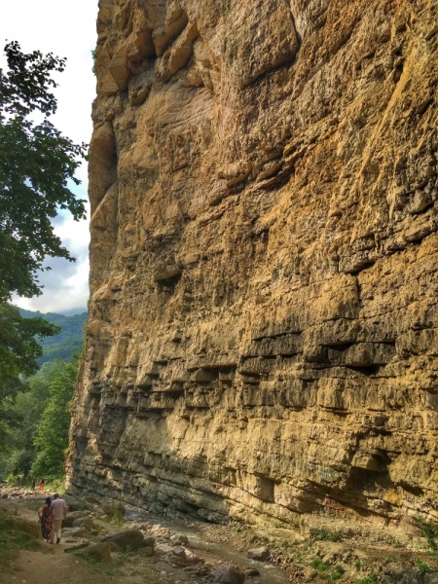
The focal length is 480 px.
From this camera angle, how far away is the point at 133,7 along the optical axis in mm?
26688

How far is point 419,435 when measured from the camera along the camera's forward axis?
377 inches

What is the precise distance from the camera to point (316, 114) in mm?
14648

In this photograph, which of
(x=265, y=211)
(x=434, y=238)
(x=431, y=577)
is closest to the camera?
(x=431, y=577)

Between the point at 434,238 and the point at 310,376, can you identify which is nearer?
the point at 434,238

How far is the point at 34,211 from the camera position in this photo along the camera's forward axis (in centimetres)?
1396

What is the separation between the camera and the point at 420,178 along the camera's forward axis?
34.3 feet

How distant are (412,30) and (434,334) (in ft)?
24.5

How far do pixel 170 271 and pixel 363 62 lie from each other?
1150cm

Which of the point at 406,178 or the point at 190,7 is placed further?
the point at 190,7

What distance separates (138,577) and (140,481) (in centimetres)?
1128

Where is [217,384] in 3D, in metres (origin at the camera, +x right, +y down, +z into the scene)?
(-0.05, 3.30, 17.14)

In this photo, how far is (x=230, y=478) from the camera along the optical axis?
50.6ft

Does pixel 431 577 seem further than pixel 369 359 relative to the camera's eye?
No

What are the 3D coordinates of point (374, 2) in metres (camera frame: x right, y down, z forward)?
(4.27, -7.96, 13.28)

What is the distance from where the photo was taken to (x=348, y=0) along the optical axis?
14.2 m

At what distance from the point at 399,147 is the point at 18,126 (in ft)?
32.8

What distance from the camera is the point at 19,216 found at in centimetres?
1373

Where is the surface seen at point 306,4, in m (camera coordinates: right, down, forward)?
(2.82, -9.31, 15.65)

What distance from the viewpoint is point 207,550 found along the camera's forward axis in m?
13.2

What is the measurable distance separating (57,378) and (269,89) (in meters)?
30.9

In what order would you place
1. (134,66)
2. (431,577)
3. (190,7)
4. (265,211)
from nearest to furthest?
(431,577)
(265,211)
(190,7)
(134,66)

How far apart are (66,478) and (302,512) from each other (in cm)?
2002
